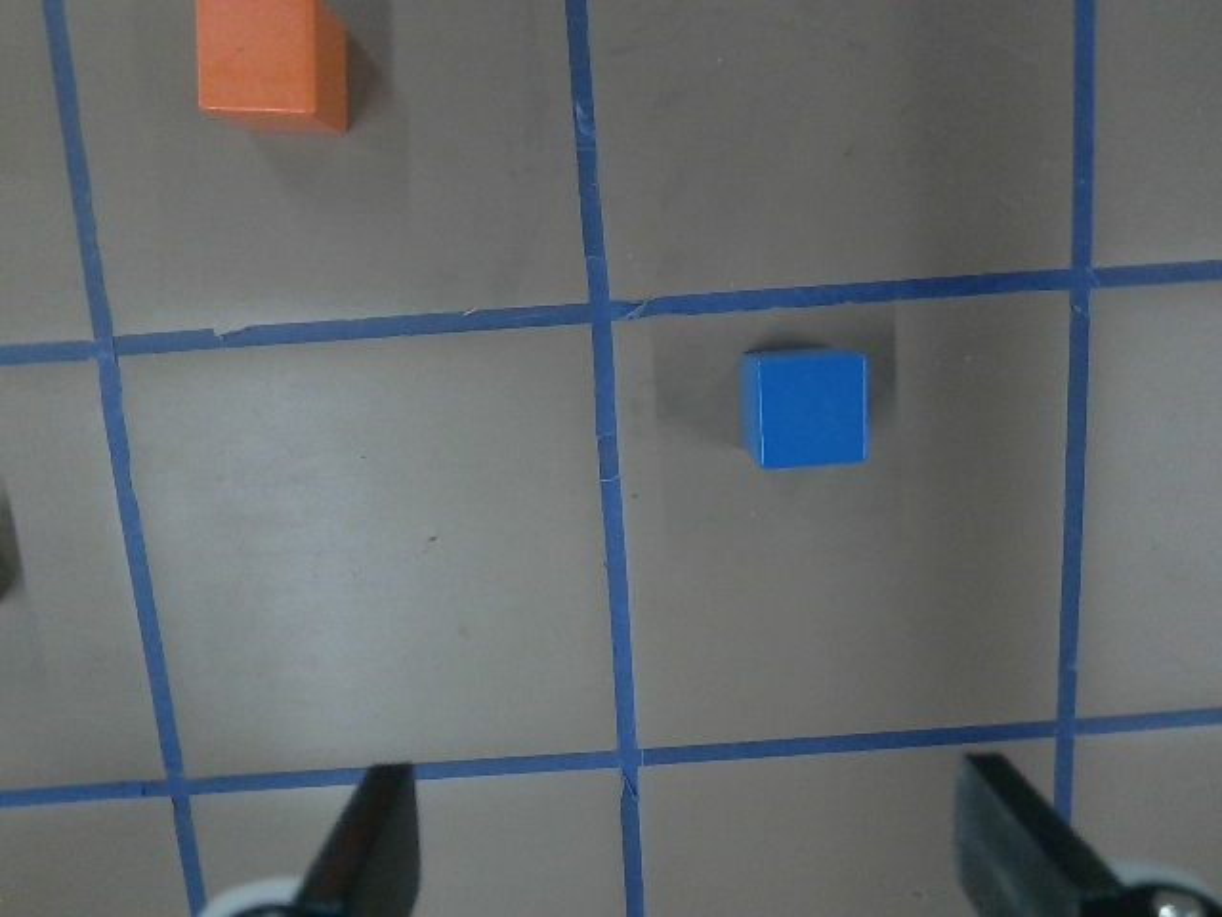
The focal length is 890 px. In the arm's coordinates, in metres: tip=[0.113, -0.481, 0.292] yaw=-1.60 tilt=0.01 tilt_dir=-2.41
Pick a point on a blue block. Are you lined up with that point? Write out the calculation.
Blue block: at (804, 396)
Spot straight below the gripper: (635, 503)
Gap right in the picture: about 0.074 m
Gap up in the picture: about 0.055 m
Picture right, in the arm's axes = (cos(yaw), sin(yaw)) = (cos(-1.60), sin(-1.60)) = (-0.029, -1.000)
Picture up, in the arm's axes = (-sin(yaw), cos(yaw)) = (1.000, -0.029)
Move = gap right * picture right + gap up * picture up = 0.074 * (-0.029, -1.000) + 0.055 * (1.000, -0.029) = (0.053, -0.076) m
New position = tip + move = (0.113, -0.481) + (0.053, -0.076) = (0.166, -0.557) m
Length of the move = sqrt(0.053^2 + (-0.076)^2) = 0.093 m
Lined up (within 0.02 m)? 0.093 >= 0.02, so no
